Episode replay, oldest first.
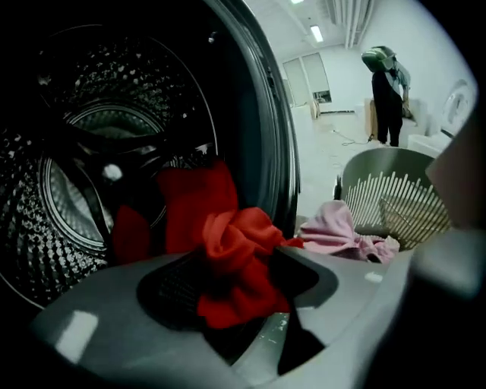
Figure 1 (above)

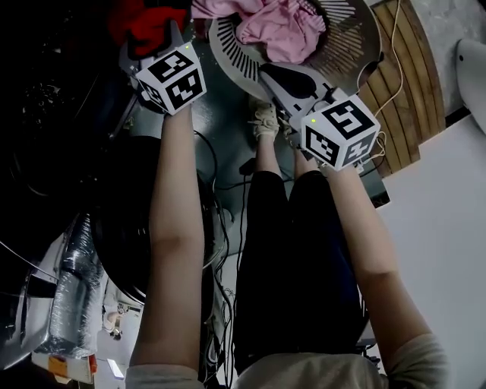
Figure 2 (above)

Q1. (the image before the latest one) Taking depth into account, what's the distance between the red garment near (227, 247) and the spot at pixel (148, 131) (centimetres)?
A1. 52.8 centimetres.

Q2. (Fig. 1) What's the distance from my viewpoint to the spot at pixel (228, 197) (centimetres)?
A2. 11.4 centimetres.

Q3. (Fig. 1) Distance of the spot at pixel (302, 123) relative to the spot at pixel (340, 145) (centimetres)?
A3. 126.7 centimetres.

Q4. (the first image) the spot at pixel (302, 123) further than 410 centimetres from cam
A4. No.

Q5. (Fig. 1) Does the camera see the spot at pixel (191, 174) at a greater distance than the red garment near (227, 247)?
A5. Yes.

